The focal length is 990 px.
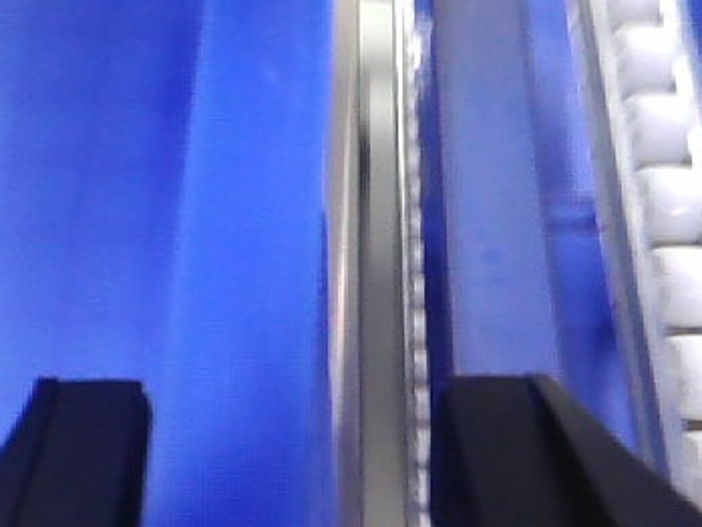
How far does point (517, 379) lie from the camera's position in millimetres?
117

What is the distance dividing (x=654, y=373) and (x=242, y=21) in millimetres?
261

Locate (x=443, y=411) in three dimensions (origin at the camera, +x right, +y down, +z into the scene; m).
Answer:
(0.010, 0.016, 0.110)

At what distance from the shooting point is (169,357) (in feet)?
0.451

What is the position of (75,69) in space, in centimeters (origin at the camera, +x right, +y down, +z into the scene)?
(-8.1, -5.7, 28.3)

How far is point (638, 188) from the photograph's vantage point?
16.09 inches

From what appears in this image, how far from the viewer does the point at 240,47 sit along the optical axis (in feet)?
0.524

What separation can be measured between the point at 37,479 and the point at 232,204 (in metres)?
0.066

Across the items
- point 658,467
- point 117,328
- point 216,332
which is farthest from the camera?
point 658,467

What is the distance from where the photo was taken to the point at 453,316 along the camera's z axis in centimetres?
32.0

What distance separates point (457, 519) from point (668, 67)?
0.368m

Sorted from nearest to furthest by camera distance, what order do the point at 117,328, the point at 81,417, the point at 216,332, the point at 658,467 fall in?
the point at 81,417 < the point at 216,332 < the point at 117,328 < the point at 658,467

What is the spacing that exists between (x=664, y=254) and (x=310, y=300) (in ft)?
0.912

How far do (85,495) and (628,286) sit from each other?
331mm

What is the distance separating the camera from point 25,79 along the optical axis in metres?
0.281

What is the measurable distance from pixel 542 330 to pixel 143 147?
13.4cm

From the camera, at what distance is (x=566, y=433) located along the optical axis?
0.101m

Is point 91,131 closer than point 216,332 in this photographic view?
No

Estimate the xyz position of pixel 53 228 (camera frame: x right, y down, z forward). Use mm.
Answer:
(-82, -10, 269)

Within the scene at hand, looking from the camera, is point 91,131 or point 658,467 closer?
point 91,131

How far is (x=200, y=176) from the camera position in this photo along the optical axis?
0.153 metres

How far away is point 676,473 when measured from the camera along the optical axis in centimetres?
35.4

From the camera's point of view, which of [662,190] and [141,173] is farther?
[662,190]
